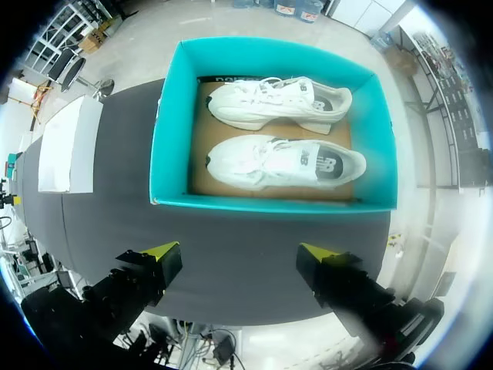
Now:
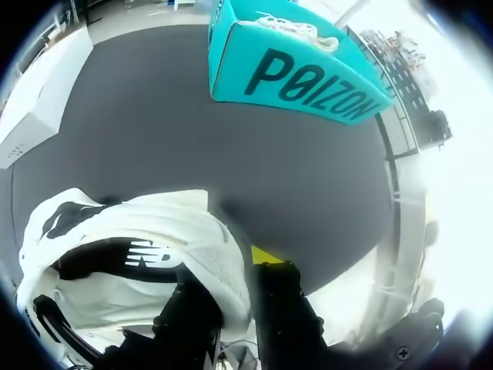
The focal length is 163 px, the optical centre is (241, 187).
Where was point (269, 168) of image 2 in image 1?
[223, 253]
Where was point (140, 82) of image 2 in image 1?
[138, 167]
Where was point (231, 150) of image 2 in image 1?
[197, 238]
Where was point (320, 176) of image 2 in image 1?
[272, 262]
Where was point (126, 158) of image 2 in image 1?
[137, 228]
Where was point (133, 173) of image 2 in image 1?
[142, 238]
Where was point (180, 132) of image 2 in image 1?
[166, 220]
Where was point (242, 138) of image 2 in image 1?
[206, 230]
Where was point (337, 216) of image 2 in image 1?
[284, 290]
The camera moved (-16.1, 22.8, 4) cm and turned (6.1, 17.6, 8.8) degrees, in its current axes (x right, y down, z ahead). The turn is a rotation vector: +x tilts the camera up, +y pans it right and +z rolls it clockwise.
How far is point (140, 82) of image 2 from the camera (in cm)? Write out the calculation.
Same point in image 1: (138, 167)
Lens distortion: too large to triangulate
Depth ≈ 21.4 cm
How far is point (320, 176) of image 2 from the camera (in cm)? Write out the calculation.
Same point in image 1: (272, 262)
Lens distortion: too large to triangulate
Depth ≈ 29.8 cm
